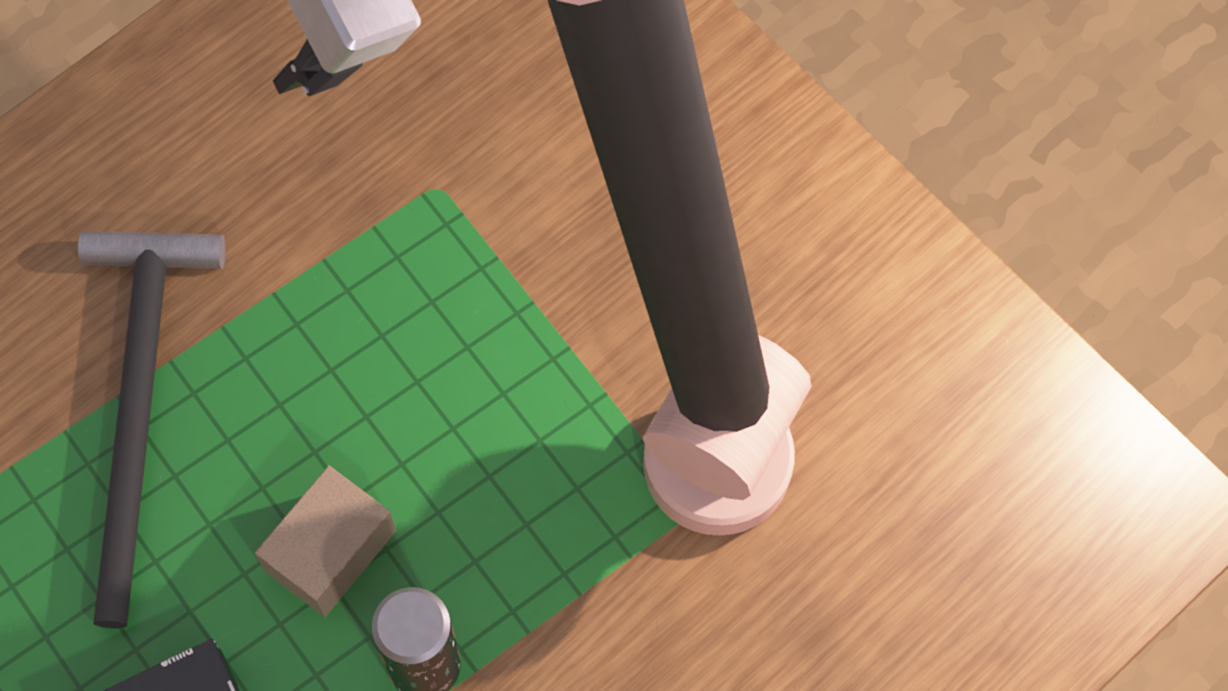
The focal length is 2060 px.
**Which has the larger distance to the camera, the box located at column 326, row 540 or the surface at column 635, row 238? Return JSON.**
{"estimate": "box located at column 326, row 540"}

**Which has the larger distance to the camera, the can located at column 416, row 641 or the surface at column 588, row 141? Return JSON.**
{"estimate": "surface at column 588, row 141"}

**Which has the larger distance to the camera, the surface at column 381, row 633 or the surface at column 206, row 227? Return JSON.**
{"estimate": "surface at column 206, row 227"}

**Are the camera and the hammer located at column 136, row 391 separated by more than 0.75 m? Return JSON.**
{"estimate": true}

